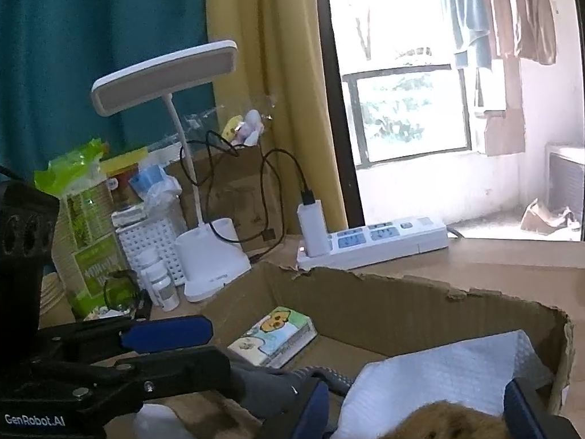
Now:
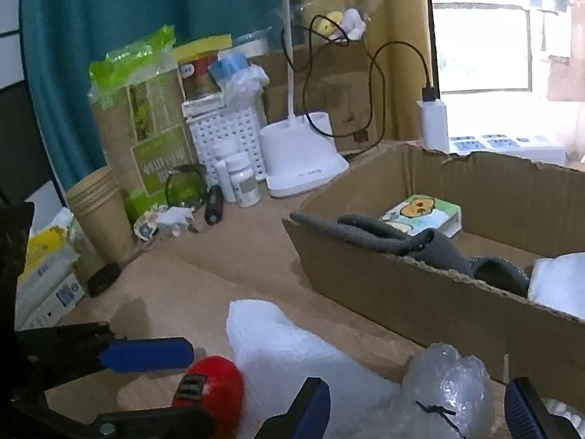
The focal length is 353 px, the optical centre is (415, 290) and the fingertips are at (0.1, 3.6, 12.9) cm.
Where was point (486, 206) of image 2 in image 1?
[332, 313]
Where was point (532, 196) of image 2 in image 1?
[363, 303]
